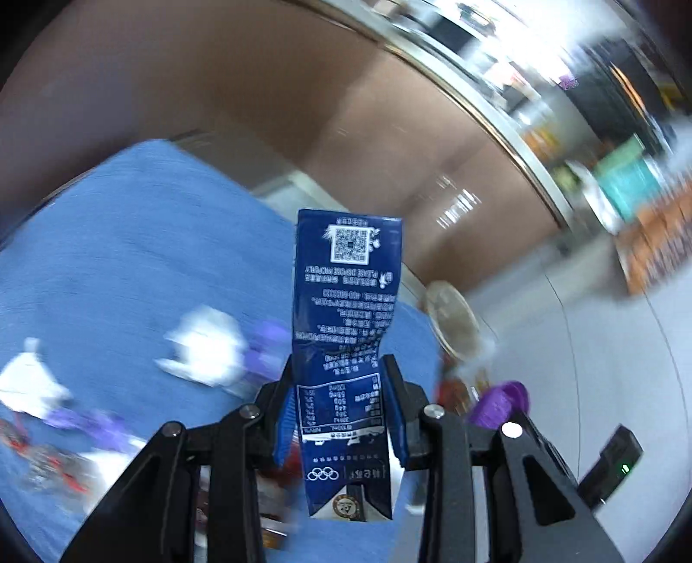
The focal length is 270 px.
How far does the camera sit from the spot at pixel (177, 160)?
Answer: 294 millimetres
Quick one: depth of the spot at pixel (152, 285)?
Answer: 218 millimetres
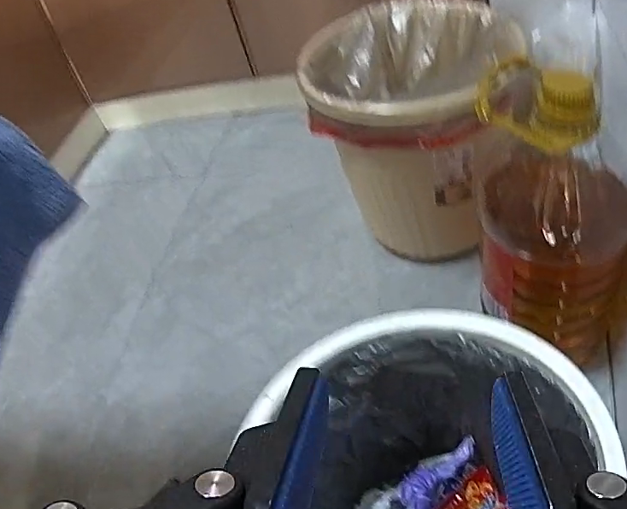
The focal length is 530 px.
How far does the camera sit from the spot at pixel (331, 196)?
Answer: 858 millimetres
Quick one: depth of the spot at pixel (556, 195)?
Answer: 428 millimetres
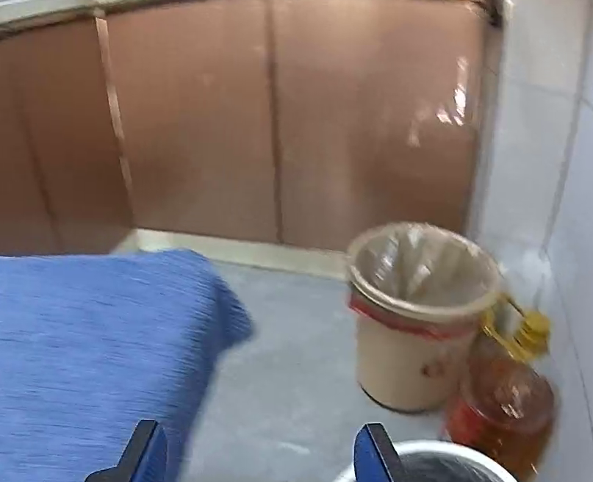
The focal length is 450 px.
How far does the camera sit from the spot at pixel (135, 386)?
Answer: 293 millimetres
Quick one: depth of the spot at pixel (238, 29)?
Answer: 931 millimetres
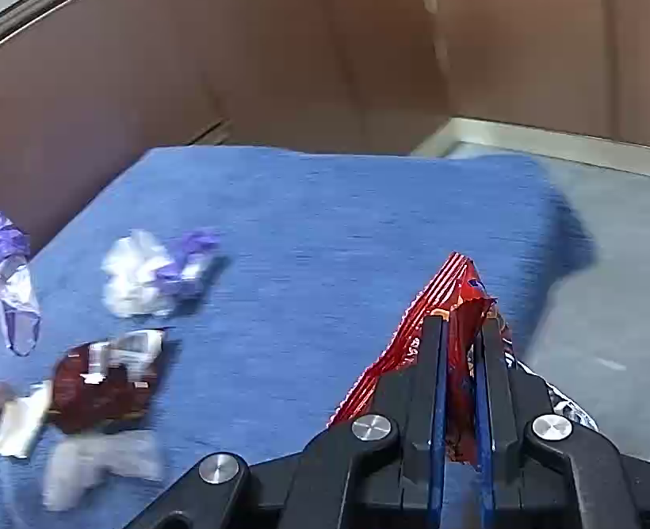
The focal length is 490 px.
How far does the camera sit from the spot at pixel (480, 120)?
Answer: 1175 millimetres
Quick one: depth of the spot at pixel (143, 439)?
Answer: 276 millimetres
